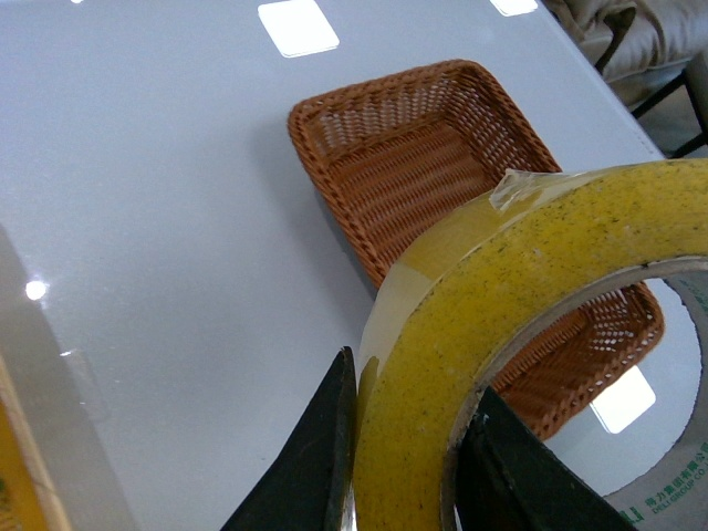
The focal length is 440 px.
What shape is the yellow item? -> It is ring-shaped.
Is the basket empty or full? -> The basket looks empty.
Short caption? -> Gripper holding tape above a wicker basket
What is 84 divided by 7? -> 84 divided by 7 is 12.
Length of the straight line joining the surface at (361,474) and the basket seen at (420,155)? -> 45.4 centimetres
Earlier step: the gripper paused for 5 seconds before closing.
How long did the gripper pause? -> It paused for 5 seconds.
